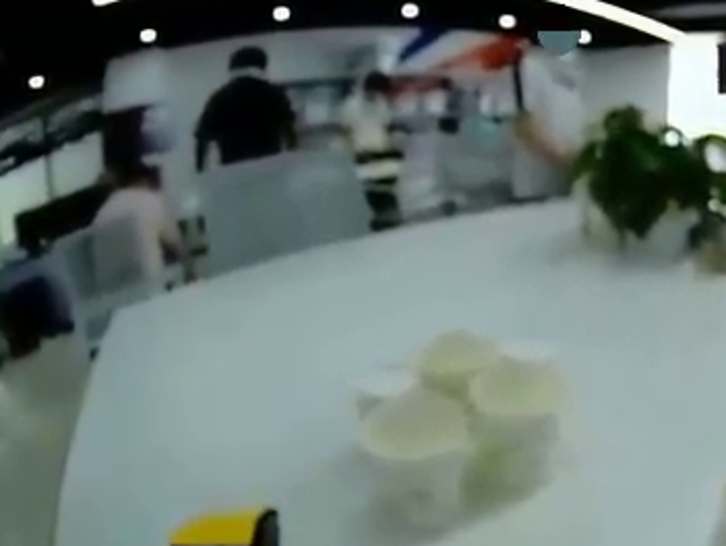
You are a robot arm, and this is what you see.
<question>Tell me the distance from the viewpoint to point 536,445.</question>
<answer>The depth of point 536,445 is 27.8 cm.</answer>
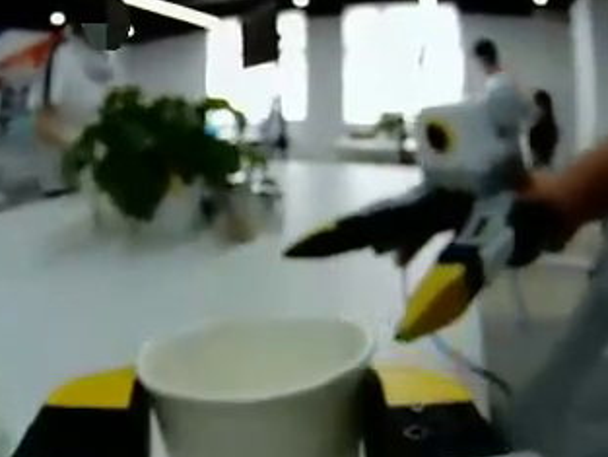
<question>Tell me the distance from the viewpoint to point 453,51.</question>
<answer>The depth of point 453,51 is 463.8 cm.</answer>
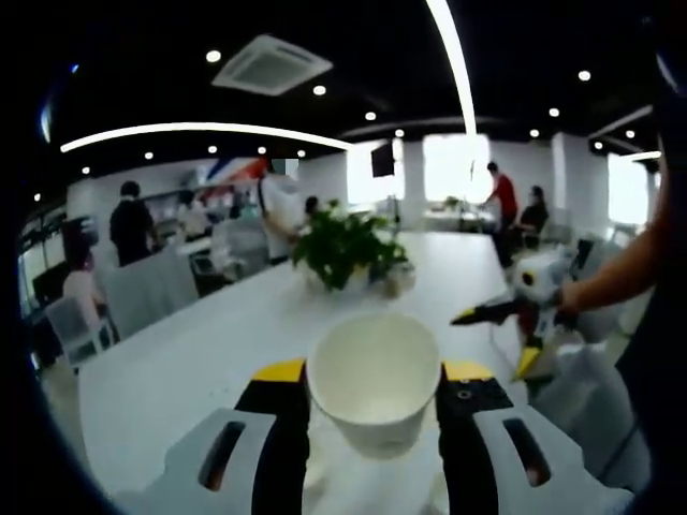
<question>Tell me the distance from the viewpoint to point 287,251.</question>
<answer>The depth of point 287,251 is 140.5 cm.</answer>
